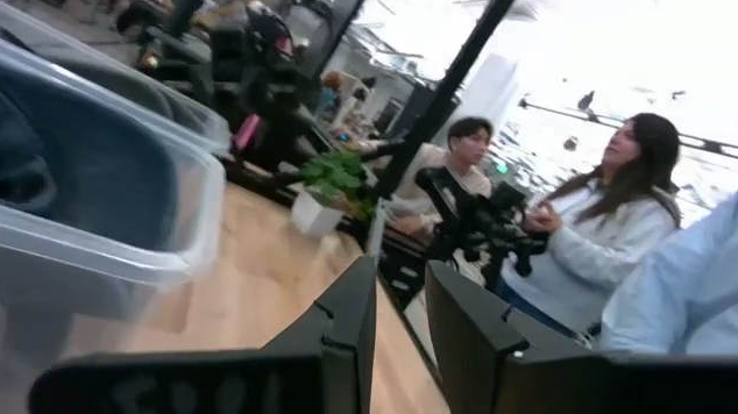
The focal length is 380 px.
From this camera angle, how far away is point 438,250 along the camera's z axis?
93.2cm

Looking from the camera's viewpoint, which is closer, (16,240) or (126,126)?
(16,240)

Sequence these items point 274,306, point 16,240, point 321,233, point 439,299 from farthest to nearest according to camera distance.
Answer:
point 321,233
point 274,306
point 16,240
point 439,299

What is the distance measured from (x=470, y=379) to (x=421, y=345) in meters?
0.453

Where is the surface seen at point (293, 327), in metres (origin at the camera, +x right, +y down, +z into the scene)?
(-0.013, 0.021, 0.066)

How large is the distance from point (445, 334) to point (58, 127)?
27.4 cm

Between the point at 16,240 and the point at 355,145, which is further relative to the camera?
the point at 355,145

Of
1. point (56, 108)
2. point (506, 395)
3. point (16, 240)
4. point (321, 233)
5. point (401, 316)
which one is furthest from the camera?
point (321, 233)

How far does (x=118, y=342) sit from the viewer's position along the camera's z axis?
256 mm

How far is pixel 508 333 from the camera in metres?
0.064

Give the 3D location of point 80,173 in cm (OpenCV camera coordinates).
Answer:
(-18.6, -2.1, 24.2)

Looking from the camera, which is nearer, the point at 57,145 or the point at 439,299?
the point at 439,299

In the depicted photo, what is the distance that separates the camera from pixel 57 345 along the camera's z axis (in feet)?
0.758

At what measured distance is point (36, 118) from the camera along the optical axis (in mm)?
232

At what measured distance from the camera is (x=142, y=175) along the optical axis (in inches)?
9.92

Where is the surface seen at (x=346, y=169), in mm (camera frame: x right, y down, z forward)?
(-39, -66, 657)

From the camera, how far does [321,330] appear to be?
65mm

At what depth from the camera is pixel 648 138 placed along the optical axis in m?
1.056

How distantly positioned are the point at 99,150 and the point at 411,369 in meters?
0.371

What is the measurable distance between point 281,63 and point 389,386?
0.452 metres

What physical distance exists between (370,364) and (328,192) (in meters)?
0.585

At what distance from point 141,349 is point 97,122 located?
0.158m

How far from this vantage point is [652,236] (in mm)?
996
